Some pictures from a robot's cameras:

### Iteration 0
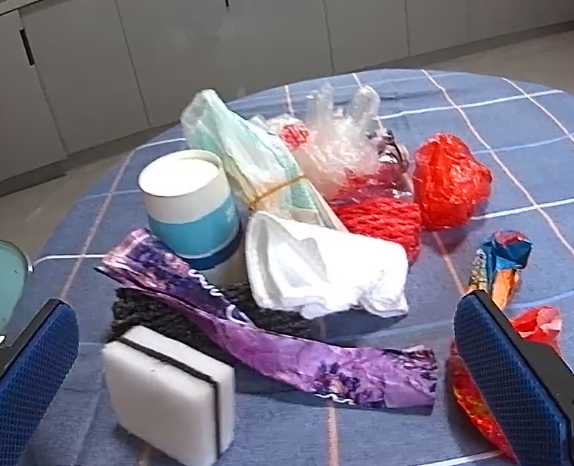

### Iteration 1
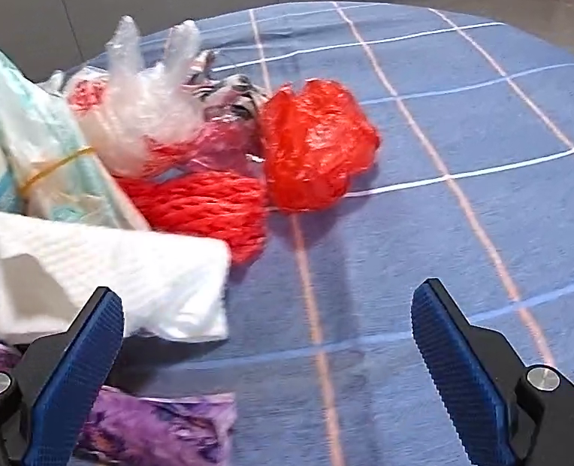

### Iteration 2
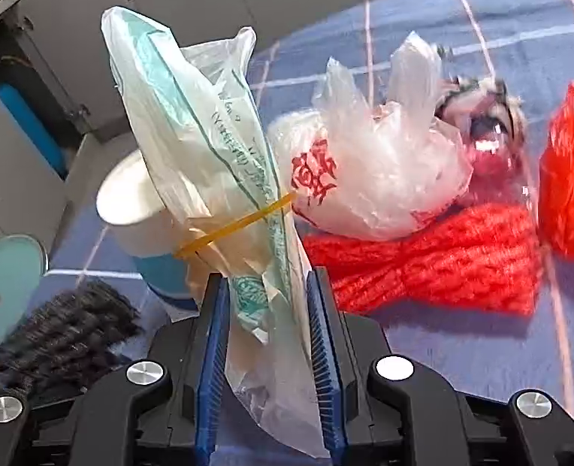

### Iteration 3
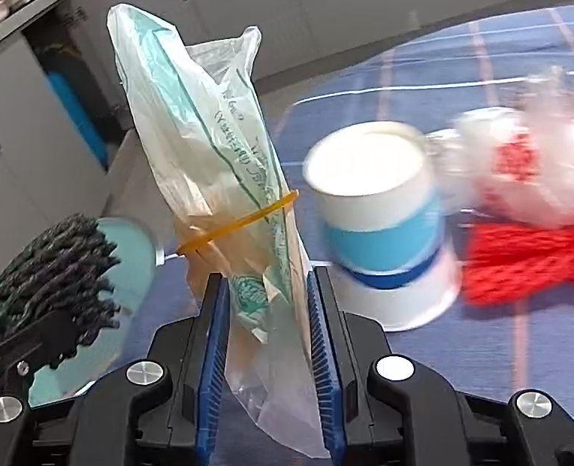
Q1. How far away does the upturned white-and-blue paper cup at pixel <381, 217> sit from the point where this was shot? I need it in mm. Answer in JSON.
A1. {"result_mm": 187}

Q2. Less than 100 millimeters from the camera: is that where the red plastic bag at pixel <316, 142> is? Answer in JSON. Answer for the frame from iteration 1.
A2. {"result": false}

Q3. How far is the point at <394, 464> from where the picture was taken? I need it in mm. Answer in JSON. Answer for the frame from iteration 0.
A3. {"result_mm": 195}

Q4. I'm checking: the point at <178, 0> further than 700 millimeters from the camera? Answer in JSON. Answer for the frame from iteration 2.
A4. {"result": true}

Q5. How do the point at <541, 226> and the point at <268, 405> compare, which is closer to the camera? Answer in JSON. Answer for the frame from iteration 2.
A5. {"result": "point at <268, 405>"}

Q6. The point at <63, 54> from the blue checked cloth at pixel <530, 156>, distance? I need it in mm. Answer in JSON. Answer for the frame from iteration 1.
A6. {"result_mm": 1781}

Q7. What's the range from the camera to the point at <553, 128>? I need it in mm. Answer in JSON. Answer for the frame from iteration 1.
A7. {"result_mm": 262}

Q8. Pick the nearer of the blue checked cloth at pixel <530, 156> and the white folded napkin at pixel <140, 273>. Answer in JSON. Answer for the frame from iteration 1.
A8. {"result": "white folded napkin"}

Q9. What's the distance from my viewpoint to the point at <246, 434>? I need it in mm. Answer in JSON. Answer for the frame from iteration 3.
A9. {"result_mm": 204}

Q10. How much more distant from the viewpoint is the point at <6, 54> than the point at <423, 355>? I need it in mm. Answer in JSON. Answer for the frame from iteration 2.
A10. {"result_mm": 1393}

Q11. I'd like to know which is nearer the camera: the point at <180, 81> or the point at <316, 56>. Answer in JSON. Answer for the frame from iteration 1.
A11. {"result": "point at <180, 81>"}

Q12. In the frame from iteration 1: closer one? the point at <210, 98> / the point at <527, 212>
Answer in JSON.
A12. {"result": "point at <527, 212>"}

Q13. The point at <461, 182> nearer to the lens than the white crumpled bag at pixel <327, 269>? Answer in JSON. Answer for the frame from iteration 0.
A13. {"result": false}

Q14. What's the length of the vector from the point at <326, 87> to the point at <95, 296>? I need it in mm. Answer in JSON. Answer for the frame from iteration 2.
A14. {"result_mm": 121}

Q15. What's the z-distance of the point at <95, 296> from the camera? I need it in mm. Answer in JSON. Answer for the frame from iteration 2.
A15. {"result_mm": 166}

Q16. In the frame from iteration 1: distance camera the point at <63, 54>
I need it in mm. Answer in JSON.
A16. {"result_mm": 1564}

